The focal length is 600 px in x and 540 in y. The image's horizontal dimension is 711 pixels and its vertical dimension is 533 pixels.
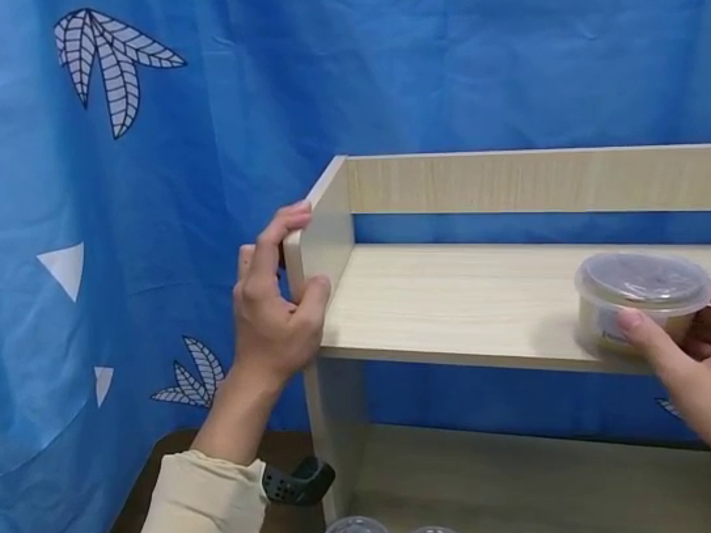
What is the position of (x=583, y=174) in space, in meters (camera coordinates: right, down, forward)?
(0.197, -0.088, 0.553)

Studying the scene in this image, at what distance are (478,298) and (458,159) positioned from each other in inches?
5.77

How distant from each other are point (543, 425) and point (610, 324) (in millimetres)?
356

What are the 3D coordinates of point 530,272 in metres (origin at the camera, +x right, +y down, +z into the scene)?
(0.156, 0.006, 0.561)

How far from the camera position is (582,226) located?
61.5cm

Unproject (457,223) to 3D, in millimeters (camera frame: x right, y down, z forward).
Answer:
(101, -47, 620)

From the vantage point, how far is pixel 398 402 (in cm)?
76.7

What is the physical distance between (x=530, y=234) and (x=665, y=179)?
12.5 centimetres

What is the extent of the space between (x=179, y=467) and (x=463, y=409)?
441mm

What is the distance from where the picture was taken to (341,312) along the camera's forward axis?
0.512m

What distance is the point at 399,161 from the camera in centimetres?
57.3

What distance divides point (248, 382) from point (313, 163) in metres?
0.275

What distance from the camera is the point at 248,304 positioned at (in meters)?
0.414

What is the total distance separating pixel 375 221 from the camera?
0.628 metres

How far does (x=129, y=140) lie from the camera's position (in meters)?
0.600

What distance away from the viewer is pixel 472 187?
0.576 m

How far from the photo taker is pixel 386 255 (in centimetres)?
60.5

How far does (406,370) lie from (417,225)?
0.230 m
